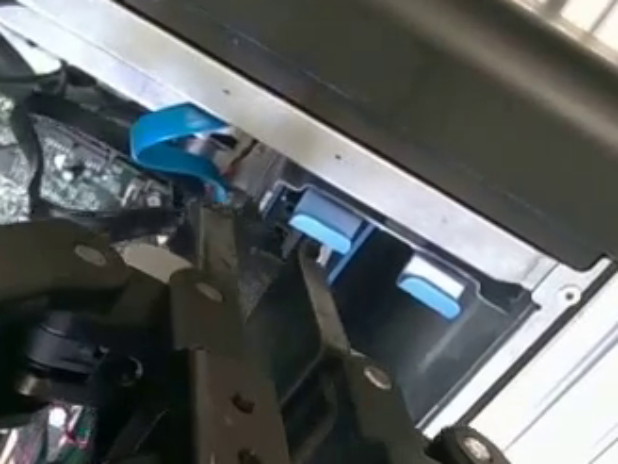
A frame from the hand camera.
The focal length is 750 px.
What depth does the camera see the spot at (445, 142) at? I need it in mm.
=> 162
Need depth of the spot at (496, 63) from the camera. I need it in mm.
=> 157
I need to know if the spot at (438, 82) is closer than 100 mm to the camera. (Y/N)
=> N
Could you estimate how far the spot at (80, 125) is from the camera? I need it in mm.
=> 328
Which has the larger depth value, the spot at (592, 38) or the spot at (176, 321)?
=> spot at (592, 38)
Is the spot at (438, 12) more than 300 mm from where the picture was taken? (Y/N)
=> N
